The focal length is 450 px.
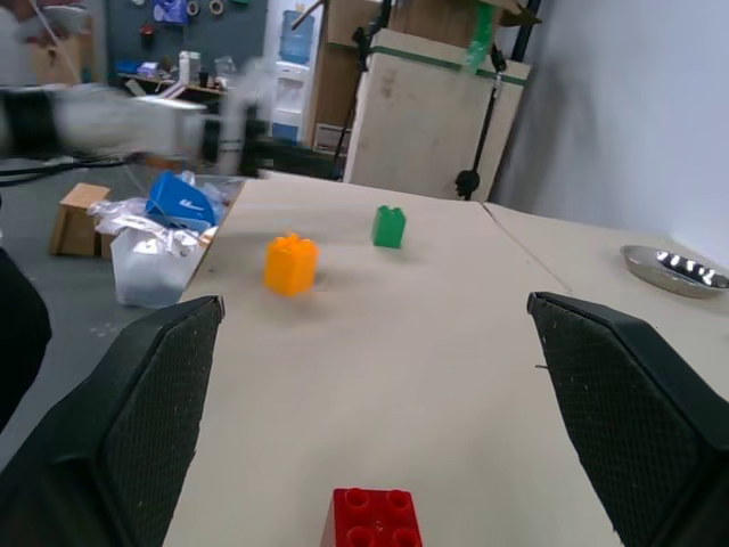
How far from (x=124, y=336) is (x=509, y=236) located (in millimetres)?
657

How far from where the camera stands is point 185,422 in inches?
3.12

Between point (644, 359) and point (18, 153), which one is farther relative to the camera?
point (18, 153)

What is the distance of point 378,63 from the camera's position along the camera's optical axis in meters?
1.191

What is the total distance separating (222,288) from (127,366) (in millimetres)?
309

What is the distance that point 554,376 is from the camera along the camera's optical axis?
95 millimetres

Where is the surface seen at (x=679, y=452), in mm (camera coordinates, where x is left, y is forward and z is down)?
(-43, 59, 24)

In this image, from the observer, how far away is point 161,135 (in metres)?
0.405

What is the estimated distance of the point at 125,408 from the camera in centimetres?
6.0

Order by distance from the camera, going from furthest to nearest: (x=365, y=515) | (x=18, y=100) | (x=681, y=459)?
(x=18, y=100)
(x=365, y=515)
(x=681, y=459)

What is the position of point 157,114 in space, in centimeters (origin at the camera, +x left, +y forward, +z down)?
(18.0, 40.1, -14.4)

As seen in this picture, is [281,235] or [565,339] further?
[281,235]

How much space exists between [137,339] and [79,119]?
38.9 centimetres

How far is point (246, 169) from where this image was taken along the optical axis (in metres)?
0.447

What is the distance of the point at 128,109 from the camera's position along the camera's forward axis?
1.287ft

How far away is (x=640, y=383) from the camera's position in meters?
0.066

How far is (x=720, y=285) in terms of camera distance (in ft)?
1.979

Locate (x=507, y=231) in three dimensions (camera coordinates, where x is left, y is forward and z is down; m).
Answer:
(-0.228, 0.683, -0.064)

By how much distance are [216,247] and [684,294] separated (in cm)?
58.5

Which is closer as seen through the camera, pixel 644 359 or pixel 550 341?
pixel 644 359

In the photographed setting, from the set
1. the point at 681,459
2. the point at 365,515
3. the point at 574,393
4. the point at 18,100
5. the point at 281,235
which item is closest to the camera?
the point at 681,459

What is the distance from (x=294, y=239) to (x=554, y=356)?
0.306m
